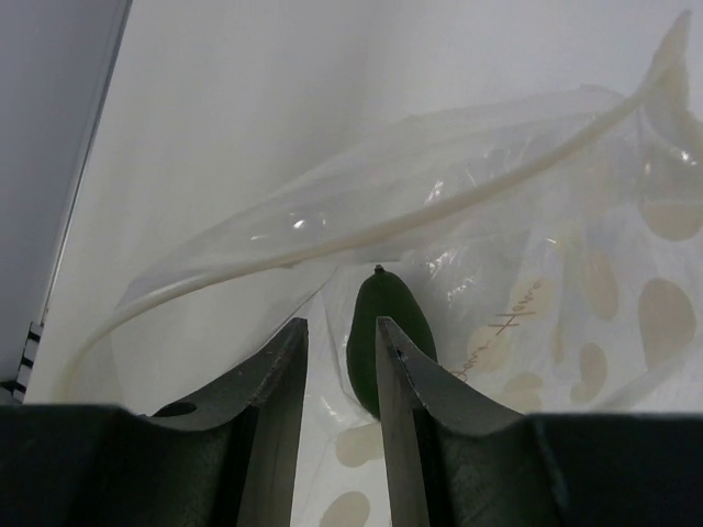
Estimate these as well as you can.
how far between the zip strip near (374,231) and the spot at pixel (263,305)
1: 17.3 cm
2: 7.1 cm
3: 27.0 cm
4: 11.1 cm
4: 11.1 cm
Depth of the zip strip near (374,231) from the viewer?
1: 32.3 cm
2: 56.2 cm
1: 32.3 cm
Please estimate how far the spot at pixel (54,42) lies from the spot at pixel (606,357).
1: 26.1 cm
2: 57.3 cm
2: 57.3 cm
What's the z-distance of the spot at pixel (116,180) from the camera?
1: 41.1 cm
2: 66.5 cm
1: 41.1 cm
Next: the spot at pixel (54,42) or the spot at pixel (645,284), which is closer to the camera?
1: the spot at pixel (645,284)
2: the spot at pixel (54,42)
1: the spot at pixel (645,284)
Which is at a greater distance from the camera, the spot at pixel (606,357) or the spot at pixel (263,305)?
1: the spot at pixel (263,305)
2: the spot at pixel (606,357)
1: the spot at pixel (263,305)
